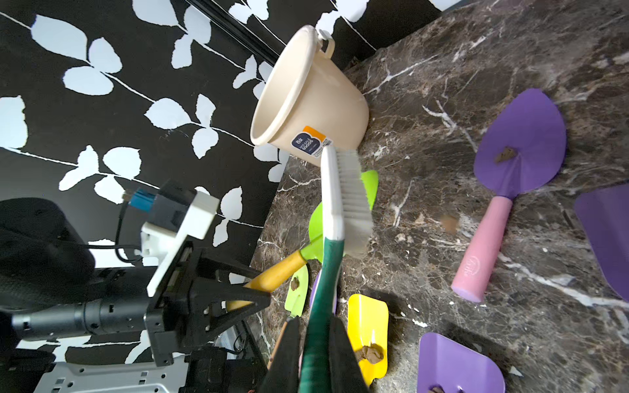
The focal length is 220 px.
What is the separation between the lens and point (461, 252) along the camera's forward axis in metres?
0.25

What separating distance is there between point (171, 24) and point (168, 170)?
1.196 feet

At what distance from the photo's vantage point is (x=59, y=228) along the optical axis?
0.545 feet

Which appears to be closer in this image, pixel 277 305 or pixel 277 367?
pixel 277 367

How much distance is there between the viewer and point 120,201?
578 mm

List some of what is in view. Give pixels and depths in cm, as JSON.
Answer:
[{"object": "white-bristled brush", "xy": [342, 196], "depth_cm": 13.2}]

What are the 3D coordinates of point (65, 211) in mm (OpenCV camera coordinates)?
(-592, 20, 527)

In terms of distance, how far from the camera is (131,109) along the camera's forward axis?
56.9 centimetres

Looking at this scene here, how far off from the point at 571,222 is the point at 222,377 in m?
0.57

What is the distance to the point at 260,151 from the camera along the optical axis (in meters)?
0.75

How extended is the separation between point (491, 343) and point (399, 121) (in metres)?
0.31

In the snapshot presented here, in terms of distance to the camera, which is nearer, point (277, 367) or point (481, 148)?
point (277, 367)

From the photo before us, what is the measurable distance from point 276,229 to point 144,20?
1.992 feet

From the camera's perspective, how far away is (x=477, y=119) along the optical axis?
11.12 inches

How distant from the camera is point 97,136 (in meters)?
0.54

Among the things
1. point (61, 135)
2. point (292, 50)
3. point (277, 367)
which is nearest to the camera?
point (277, 367)

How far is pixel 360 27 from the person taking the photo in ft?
1.68

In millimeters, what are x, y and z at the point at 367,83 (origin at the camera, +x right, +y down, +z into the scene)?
(128, -252, 503)
